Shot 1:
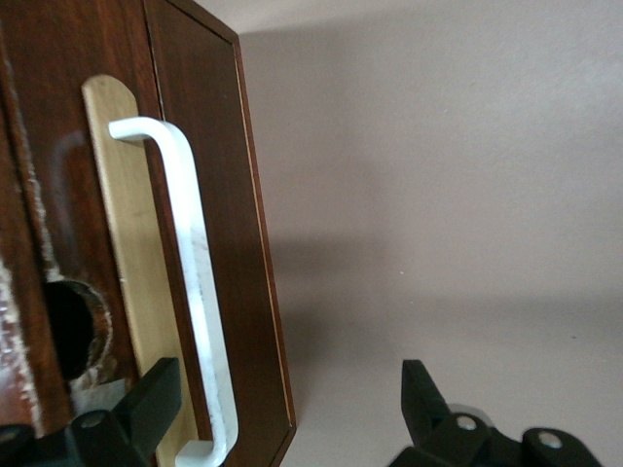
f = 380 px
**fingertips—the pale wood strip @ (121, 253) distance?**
9.2 cm

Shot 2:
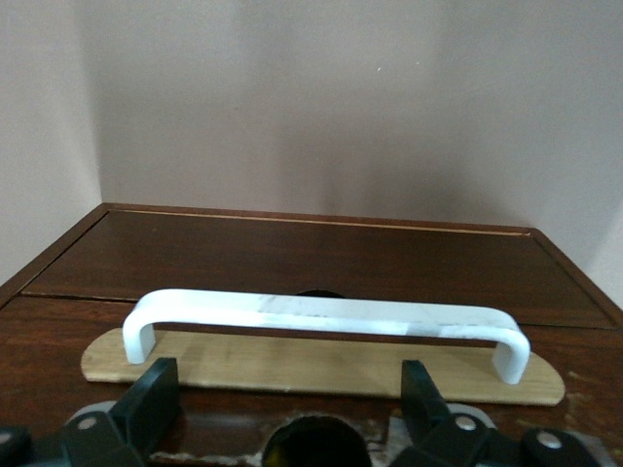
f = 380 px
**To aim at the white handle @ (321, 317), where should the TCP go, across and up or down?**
1.3 cm to the right, 3.3 cm up

